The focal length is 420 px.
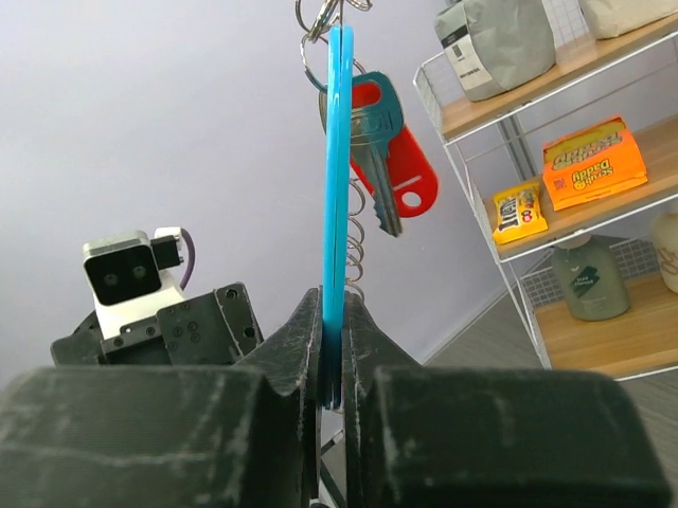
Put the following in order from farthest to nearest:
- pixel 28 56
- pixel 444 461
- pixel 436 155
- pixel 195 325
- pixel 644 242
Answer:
pixel 436 155 > pixel 644 242 > pixel 28 56 > pixel 195 325 > pixel 444 461

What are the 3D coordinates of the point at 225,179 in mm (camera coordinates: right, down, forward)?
(-189, -121, 677)

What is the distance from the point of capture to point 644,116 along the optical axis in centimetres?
59.6

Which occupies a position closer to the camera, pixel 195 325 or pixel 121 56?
pixel 195 325

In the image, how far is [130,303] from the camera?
11.17 inches

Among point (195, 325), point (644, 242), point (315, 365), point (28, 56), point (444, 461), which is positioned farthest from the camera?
point (644, 242)

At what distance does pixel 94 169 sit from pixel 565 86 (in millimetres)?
617

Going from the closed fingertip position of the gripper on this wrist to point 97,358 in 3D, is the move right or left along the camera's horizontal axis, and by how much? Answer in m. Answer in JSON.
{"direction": "left", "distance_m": 0.147}

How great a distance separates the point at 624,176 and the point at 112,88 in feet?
2.27

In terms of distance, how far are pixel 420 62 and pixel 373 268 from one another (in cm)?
39.8

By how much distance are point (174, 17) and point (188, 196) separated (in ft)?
0.87

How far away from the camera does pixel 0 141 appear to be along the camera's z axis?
1.817ft

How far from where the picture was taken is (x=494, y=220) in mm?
581

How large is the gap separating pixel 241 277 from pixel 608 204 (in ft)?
1.78

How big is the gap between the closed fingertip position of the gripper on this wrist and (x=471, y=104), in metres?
0.46

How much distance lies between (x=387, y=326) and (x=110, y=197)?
54.3 cm

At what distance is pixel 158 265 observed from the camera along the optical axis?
11.28 inches

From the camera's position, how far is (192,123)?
2.115 ft

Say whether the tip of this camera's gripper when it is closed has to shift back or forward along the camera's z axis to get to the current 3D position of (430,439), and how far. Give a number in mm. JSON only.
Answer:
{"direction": "back", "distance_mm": 116}

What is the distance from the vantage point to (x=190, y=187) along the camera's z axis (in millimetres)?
659

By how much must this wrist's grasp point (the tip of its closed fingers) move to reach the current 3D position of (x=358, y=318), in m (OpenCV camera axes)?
(0.008, 0.000, -0.035)

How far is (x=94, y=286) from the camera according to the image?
0.27 meters

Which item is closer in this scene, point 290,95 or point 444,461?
point 444,461

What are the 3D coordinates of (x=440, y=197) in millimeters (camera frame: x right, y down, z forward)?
(202, -114, 841)

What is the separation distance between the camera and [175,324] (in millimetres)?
272

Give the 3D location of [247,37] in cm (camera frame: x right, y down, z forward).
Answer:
(-14.8, -34.4, 65.5)

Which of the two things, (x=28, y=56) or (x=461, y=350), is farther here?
(x=461, y=350)
